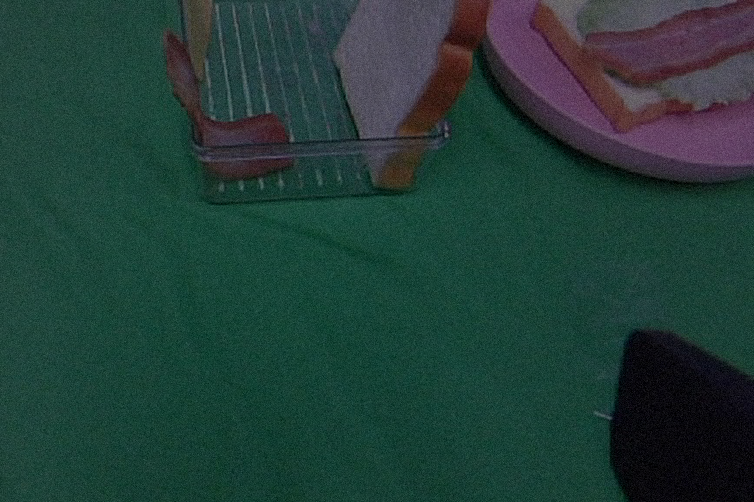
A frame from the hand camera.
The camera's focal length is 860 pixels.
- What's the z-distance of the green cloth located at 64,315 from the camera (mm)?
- 412 mm
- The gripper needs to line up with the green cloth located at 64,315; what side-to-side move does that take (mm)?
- left 93 mm
